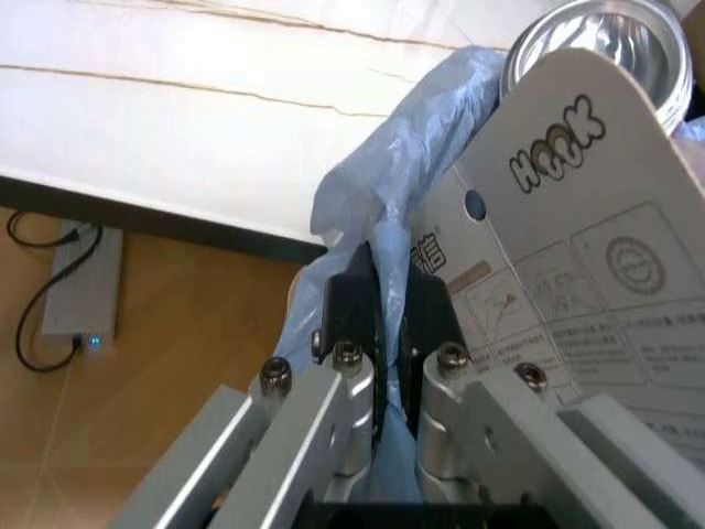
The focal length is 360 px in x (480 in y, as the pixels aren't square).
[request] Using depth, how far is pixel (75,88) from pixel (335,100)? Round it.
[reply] Estimated: 7 inches.
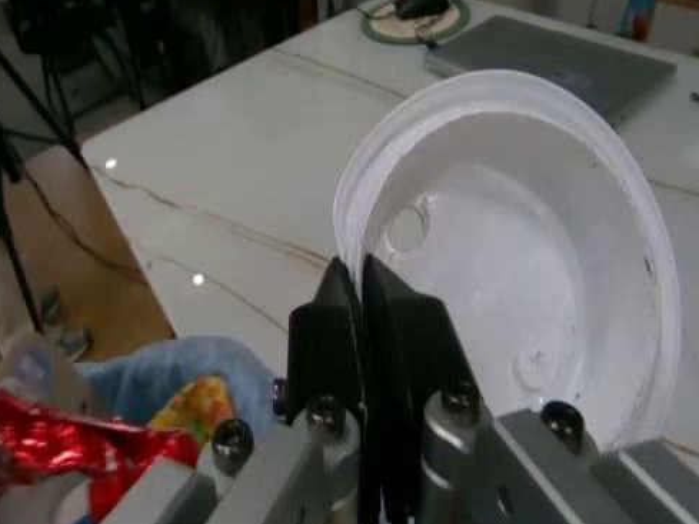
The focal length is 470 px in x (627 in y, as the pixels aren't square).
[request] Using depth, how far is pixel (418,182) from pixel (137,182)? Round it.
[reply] Estimated: 24 inches.
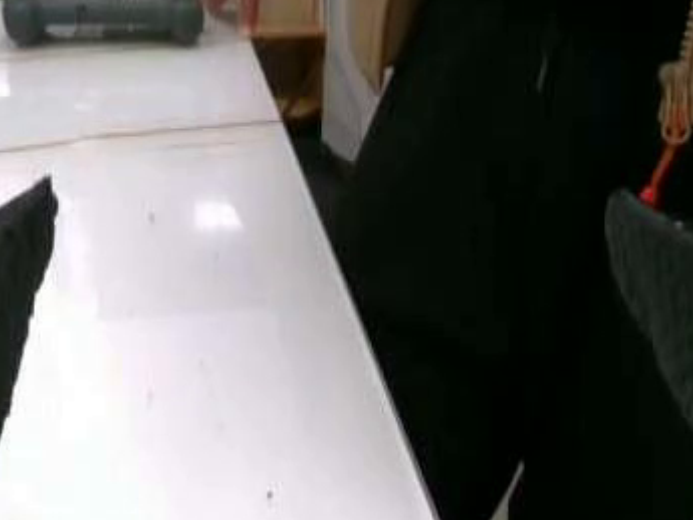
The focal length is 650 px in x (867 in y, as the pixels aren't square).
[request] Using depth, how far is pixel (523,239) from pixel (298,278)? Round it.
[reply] Estimated: 6 inches.
